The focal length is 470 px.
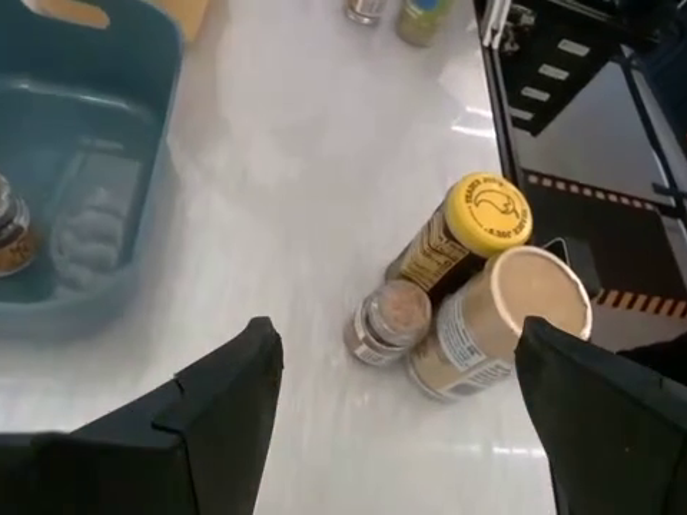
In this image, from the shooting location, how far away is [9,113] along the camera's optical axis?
30.3 cm

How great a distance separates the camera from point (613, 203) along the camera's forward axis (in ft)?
6.41

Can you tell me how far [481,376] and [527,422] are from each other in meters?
0.10

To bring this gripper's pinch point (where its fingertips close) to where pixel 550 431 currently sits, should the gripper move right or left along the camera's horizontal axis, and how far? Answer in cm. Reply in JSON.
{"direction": "right", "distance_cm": 2.7}

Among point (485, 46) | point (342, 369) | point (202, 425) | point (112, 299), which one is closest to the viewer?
point (202, 425)

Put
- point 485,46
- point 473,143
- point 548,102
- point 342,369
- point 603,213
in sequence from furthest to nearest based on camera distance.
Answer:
1. point 603,213
2. point 548,102
3. point 485,46
4. point 473,143
5. point 342,369

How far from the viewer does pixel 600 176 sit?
6.663ft

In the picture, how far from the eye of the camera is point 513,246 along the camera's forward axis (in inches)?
9.48

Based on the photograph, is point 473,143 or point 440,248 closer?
point 440,248

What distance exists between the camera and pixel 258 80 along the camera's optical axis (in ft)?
1.29

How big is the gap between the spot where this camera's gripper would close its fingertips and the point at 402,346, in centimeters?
16.7

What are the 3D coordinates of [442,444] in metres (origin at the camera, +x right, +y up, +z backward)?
(0.064, -0.120, -0.293)

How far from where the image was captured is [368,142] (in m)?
0.40

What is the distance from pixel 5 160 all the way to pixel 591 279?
0.40 meters

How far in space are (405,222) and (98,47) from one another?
0.24 metres

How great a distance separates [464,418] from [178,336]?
0.19 m

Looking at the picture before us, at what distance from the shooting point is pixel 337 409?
283mm

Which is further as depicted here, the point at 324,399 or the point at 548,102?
the point at 548,102

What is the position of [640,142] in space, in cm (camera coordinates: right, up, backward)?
(149.6, 58.0, -228.1)

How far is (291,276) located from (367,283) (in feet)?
0.18

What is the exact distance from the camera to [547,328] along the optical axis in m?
0.10

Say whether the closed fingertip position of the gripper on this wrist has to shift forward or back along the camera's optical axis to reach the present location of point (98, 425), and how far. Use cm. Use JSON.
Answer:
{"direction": "back", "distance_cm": 4.9}

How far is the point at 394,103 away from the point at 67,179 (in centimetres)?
27.6

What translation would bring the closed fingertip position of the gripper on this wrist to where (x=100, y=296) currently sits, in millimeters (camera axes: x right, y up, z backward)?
(-118, 3, -93)

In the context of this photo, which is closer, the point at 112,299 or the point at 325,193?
the point at 112,299

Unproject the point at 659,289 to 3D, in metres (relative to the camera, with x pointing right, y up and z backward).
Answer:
(1.245, -0.127, -1.780)

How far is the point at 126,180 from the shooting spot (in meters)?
0.31
